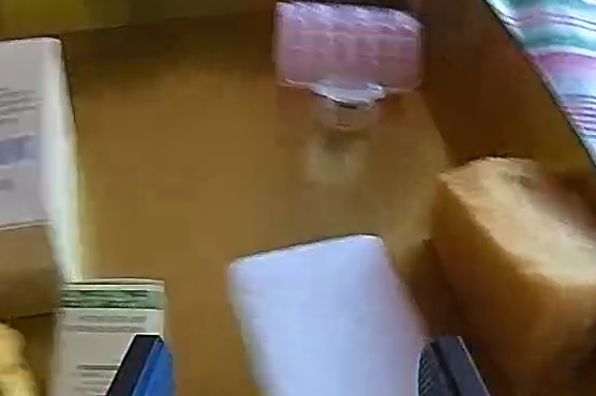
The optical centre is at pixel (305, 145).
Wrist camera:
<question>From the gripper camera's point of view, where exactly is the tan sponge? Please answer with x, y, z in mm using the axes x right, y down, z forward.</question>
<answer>(78, 28, 202)</answer>
